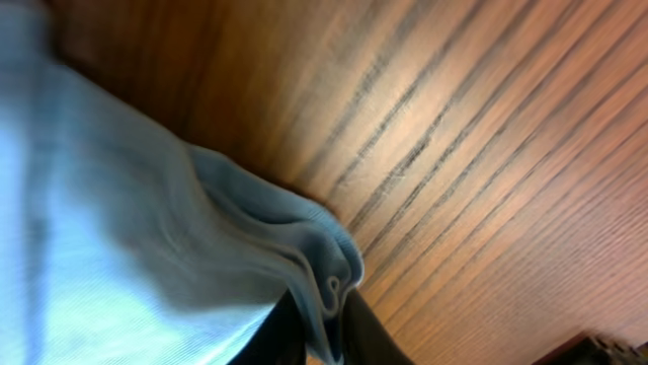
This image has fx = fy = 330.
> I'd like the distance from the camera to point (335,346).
Roughly 3.1 inches from the viewpoint.
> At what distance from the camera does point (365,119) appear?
2.9 inches or so.
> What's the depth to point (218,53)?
Somewhere near 2.4 inches.
